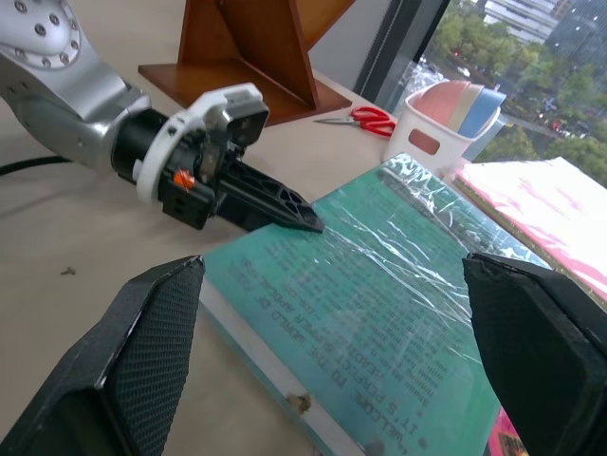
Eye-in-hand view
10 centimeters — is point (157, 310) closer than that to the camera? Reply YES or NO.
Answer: YES
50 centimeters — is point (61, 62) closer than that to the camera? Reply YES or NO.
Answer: YES
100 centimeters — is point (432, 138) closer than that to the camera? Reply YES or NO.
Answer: YES
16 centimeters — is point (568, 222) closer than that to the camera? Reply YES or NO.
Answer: NO
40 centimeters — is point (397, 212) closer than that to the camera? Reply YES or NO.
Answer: YES
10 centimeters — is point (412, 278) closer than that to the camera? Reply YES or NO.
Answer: NO
